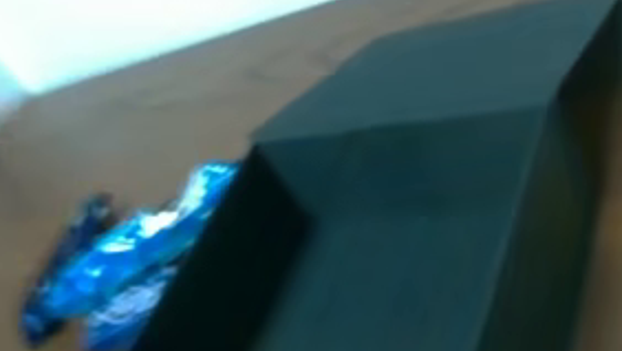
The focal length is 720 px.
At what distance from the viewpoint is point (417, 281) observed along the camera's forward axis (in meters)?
0.405

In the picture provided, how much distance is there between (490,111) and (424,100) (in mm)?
52

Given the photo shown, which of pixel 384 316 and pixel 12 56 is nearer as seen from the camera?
pixel 384 316

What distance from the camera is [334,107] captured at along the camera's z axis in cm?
44.2

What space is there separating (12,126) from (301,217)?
699mm

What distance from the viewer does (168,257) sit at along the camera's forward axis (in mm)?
543

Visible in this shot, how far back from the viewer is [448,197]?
414mm

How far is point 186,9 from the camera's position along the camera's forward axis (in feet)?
2.838

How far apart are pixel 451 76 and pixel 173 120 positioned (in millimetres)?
403

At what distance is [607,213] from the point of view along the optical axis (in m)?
0.368

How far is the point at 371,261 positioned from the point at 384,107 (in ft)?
0.320

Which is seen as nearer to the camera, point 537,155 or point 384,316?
point 537,155

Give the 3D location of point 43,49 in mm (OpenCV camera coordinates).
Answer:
(-370, -174, 1026)

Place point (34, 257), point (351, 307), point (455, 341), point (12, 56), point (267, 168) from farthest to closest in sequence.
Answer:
point (12, 56)
point (34, 257)
point (267, 168)
point (351, 307)
point (455, 341)

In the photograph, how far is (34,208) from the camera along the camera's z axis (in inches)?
30.79

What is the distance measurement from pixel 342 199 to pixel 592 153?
0.155 m

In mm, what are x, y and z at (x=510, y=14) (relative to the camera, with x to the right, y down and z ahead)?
(138, -111, 486)

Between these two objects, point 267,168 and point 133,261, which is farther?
point 133,261

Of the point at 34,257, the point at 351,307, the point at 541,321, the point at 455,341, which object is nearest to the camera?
the point at 541,321

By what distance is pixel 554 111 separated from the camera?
1.075 feet

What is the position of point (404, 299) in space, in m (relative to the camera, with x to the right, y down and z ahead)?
(0.054, 0.070, 0.402)

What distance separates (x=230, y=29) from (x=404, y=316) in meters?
0.552

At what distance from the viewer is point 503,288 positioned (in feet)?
0.910
